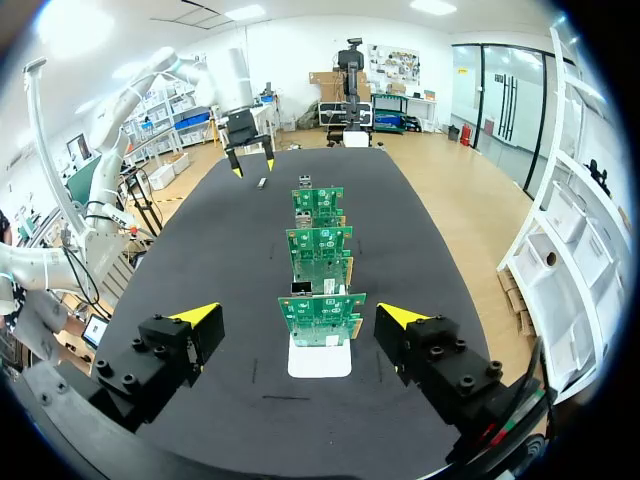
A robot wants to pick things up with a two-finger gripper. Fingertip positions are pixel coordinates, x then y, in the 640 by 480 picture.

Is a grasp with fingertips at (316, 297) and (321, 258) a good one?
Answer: No

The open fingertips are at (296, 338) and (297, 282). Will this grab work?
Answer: Yes

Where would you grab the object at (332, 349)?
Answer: [[272, 312], [375, 313]]

